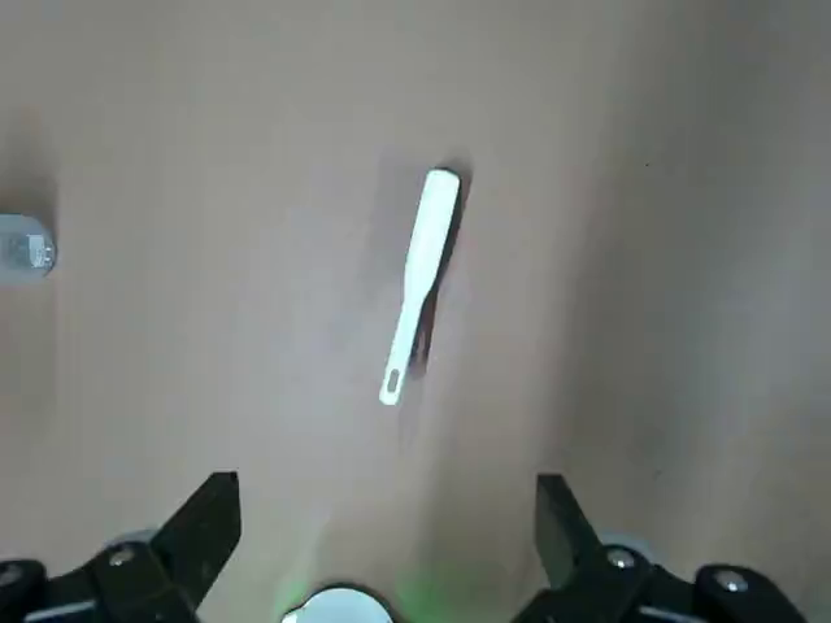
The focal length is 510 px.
**How much should the end effector move right or left, up or down, and forward or back to get to the brush at (418, 279)? A rough figure will do. Answer in a sentence.**
The move is 2 millimetres right, 41 millimetres up and 440 millimetres forward.

